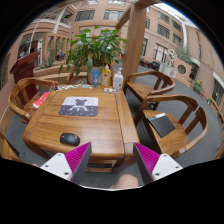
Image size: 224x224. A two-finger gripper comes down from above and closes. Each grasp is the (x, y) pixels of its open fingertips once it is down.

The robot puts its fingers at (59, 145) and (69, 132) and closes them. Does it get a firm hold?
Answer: Yes

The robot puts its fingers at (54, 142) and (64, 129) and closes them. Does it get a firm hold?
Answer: No

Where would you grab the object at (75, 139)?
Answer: [[62, 146], [75, 133]]

